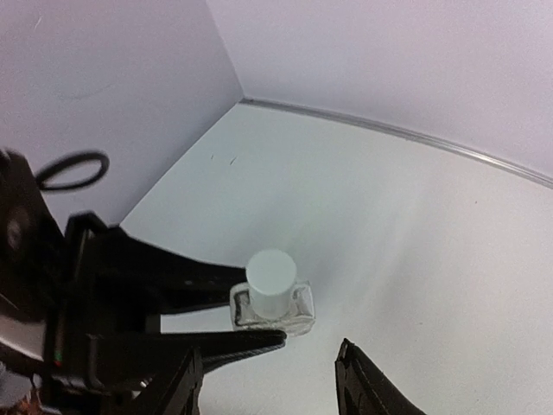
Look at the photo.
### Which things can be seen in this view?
black gripper, small capped container, white surface, pale walls, metal strip

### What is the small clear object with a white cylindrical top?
It looks like a small clear container with a white cap.

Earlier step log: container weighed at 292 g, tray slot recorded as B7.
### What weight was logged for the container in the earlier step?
292 g

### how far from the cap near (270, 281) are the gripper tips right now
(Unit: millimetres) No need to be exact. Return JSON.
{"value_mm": 27}

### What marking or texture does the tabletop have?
mostly plain, with a few small dark marks

